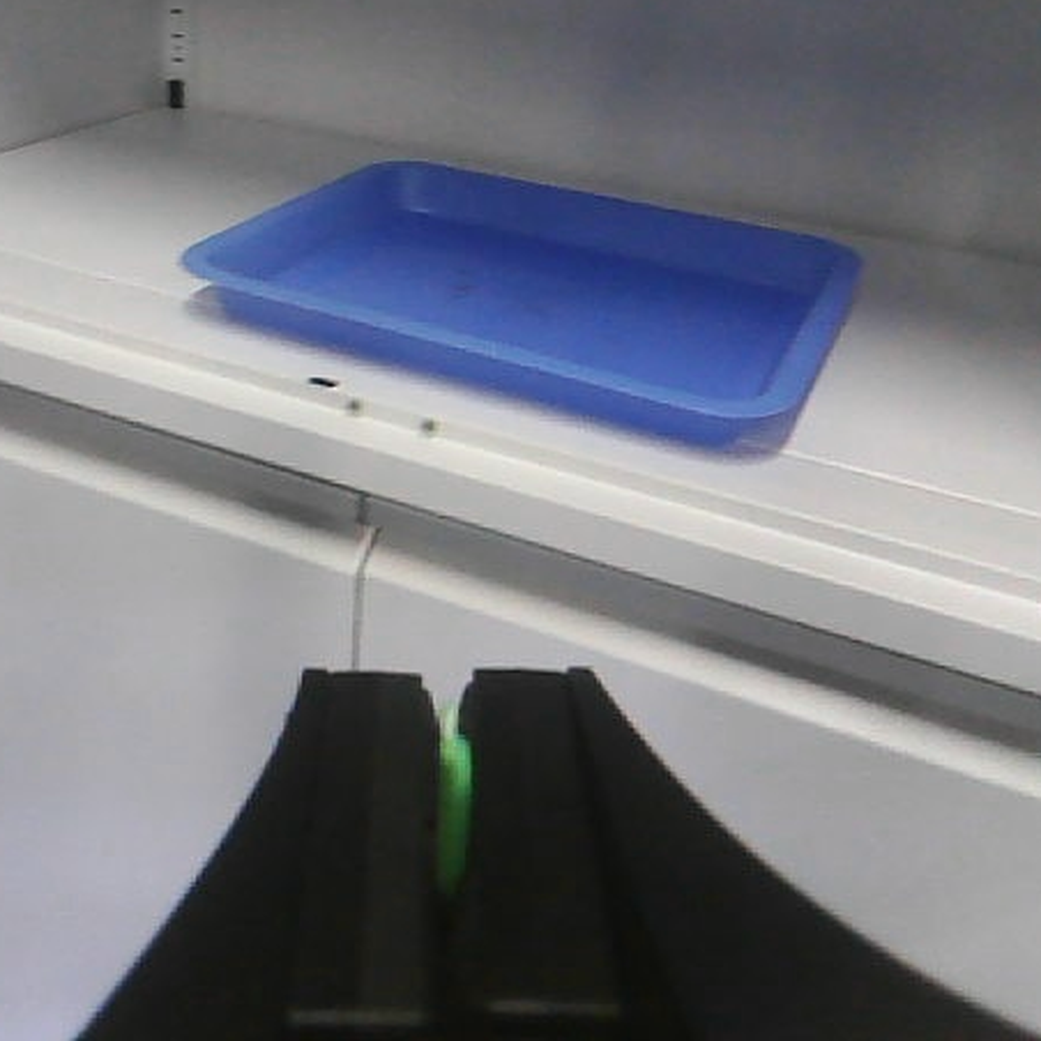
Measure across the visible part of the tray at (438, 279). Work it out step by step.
Real span ~ 32.2 cm
Endpoints: (214, 236), (825, 354)
Span in the image = sqrt((825 - 214)**2 + (354 - 236)**2) = 622 px
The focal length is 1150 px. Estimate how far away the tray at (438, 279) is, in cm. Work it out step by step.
Distance = focal length * real span / span in the image = 1150 * 32.2 / 622 = 59.5 cm
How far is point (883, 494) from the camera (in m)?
0.484
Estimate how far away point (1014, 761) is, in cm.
43.7
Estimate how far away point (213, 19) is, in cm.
94.8
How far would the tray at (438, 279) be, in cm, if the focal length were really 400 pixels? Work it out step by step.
Distance = focal length * real span / span in the image = 400 * 32.2 / 622 = 20.7 cm
